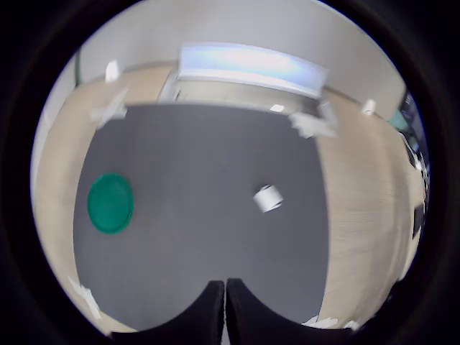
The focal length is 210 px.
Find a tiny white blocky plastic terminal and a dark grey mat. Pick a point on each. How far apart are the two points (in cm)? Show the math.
Tiny white blocky plastic terminal: at (269, 198), depth ≈ 24.7 cm
Dark grey mat: at (193, 215), depth ≈ 23.6 cm
Difference across the image ≈ 9.2 cm
Depth difference = 24.7 − 23.6 = 1.1 cm
Distance = √(difference across the image² + depth difference²) = √(9.2² + 1.1²) = 9.3 cm
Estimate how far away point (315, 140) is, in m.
0.313
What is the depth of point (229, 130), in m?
0.294
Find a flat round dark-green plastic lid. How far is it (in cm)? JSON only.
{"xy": [110, 203], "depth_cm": 22.1}
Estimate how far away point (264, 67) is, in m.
0.342
